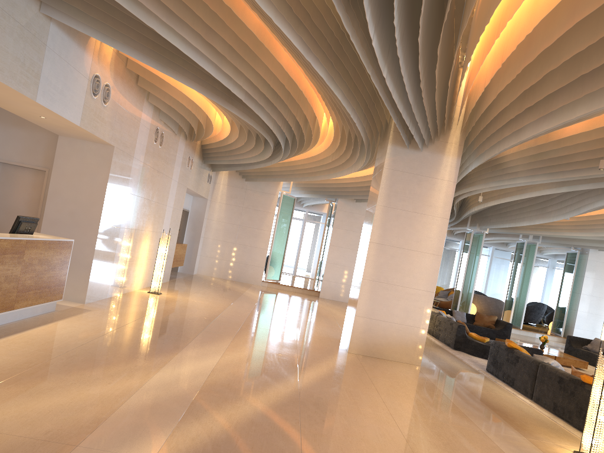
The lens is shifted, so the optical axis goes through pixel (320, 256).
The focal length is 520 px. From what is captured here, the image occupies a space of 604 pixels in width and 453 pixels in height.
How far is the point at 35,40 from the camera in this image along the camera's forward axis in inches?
222

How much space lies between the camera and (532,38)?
17.6ft

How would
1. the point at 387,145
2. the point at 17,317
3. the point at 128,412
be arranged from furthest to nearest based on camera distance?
the point at 387,145 → the point at 17,317 → the point at 128,412

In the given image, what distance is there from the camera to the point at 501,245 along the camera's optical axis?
2586cm

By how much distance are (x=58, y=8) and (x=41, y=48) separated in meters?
0.48

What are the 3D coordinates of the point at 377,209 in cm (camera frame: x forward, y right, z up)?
(867, 96, 78)

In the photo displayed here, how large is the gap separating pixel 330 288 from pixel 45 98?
13.0 metres

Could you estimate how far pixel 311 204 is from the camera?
2242cm

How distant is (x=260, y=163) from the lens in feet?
46.3

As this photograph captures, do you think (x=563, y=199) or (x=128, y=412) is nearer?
(x=128, y=412)

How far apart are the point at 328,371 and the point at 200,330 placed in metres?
2.29

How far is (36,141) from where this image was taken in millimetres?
8592

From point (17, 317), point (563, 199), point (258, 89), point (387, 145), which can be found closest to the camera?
point (17, 317)

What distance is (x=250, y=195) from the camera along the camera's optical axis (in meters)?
18.4

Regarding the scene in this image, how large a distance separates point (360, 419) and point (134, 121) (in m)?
6.68

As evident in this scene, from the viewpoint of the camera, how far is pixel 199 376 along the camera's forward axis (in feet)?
18.3

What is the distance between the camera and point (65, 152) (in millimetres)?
8424

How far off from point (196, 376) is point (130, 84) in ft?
17.8

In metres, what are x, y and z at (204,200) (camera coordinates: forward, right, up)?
(17.70, -3.90, 1.89)

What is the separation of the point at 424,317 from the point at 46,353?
5.67 m

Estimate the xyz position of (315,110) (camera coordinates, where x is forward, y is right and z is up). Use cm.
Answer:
(910, -8, 254)

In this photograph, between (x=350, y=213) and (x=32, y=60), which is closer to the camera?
(x=32, y=60)

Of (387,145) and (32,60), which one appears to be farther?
(387,145)
